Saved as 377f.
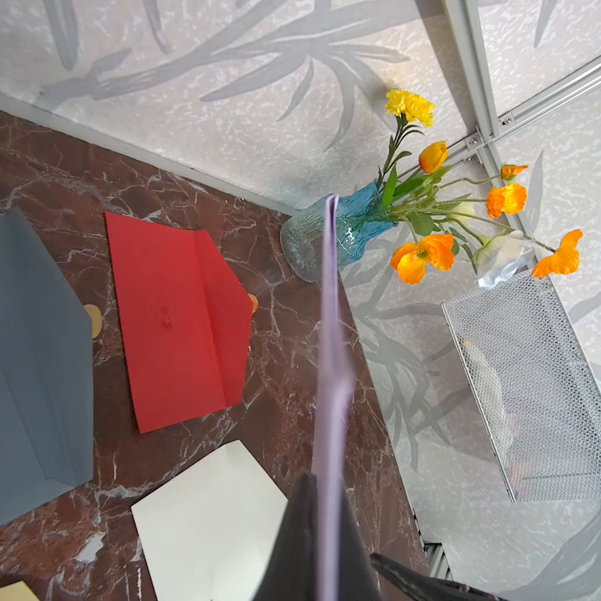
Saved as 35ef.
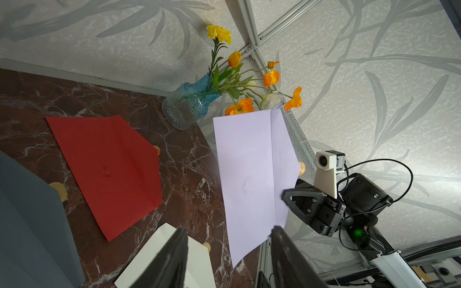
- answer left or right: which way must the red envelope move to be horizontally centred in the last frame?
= right
